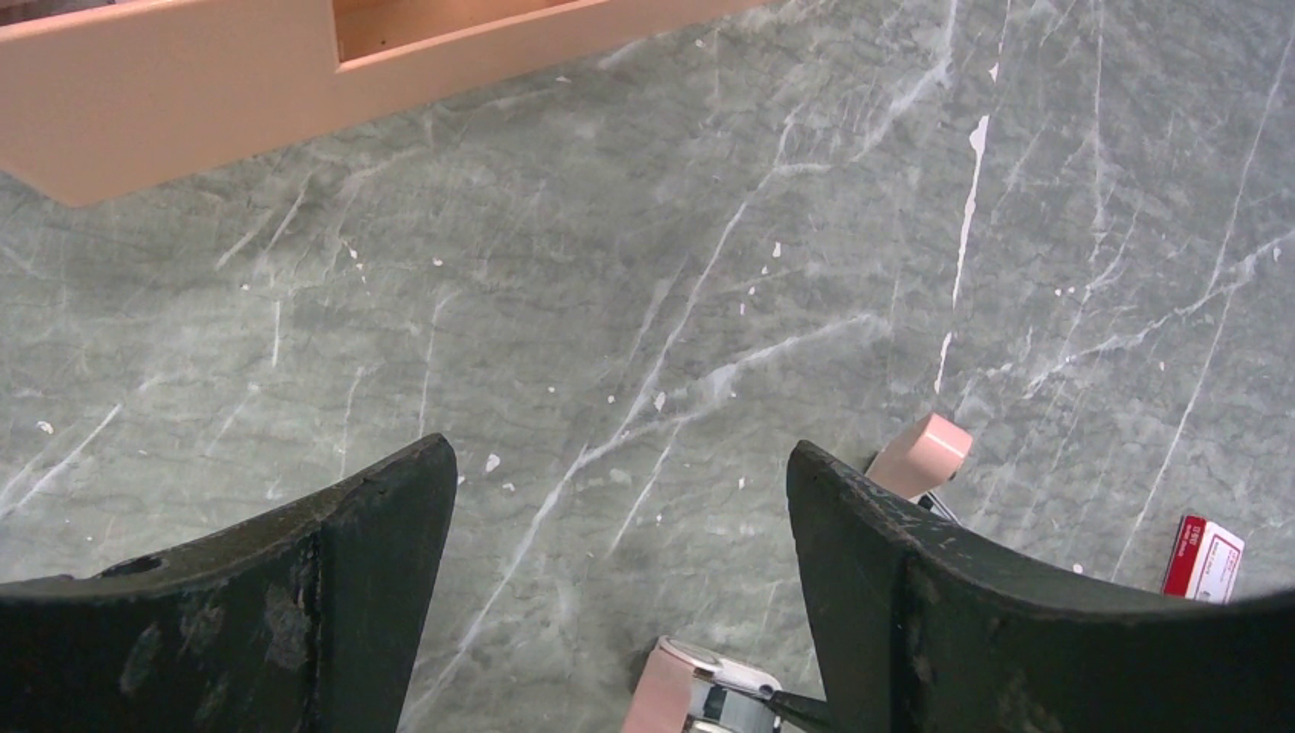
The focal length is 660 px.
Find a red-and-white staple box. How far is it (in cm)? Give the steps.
Location: (1202, 556)
Opposite edges: (1173, 552), (1238, 570)
Size in pixels = √((1238 − 1173)² + (570 − 552)²) = 67 px
True size ≈ 3.8 cm
Depth = focal length × true size / size in pixels = 660 × 3.8 / 67 = 37.4 cm
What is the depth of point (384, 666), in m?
0.109
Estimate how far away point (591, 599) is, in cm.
24.3
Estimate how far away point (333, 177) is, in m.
0.214
